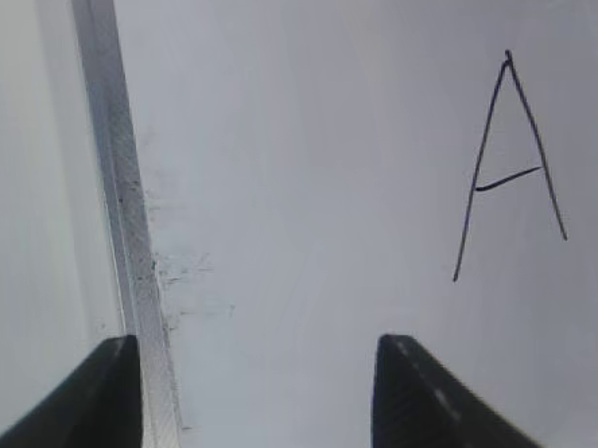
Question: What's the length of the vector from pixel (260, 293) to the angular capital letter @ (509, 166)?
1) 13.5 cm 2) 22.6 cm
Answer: 1

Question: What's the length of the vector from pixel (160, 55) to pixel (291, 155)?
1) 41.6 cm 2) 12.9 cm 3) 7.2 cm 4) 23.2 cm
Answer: 3

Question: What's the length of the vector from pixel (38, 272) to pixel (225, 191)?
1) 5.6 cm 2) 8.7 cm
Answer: 2

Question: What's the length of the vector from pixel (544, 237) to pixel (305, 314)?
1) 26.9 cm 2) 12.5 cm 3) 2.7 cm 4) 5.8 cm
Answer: 2

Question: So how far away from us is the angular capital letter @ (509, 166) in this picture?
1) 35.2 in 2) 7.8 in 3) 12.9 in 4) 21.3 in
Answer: 3

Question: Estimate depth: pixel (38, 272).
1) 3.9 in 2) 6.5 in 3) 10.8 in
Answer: 3

